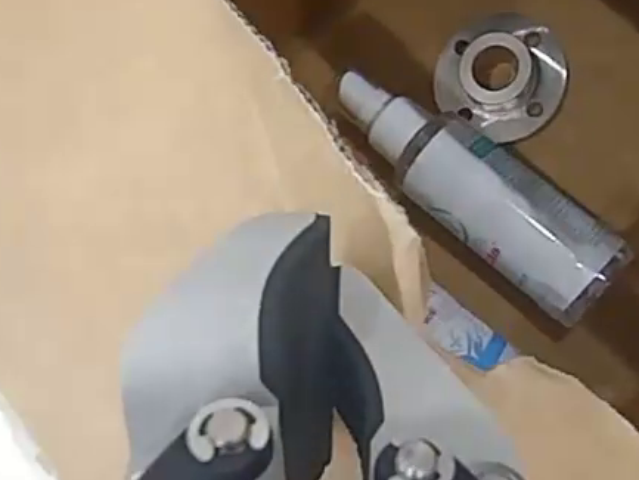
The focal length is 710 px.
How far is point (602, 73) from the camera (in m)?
0.293
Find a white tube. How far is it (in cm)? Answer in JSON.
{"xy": [481, 191], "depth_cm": 27.1}
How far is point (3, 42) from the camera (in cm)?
16.7
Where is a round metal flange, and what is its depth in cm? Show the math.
Location: (503, 74)
Edge pixels: (438, 57), (563, 98)
Size in the image = √((563 - 438)² + (98 - 57)²) = 132 px
True size ≈ 5.6 cm
Distance = focal length · true size / size in the image = 710 · 5.6 / 132 = 30.1 cm
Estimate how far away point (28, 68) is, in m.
0.163
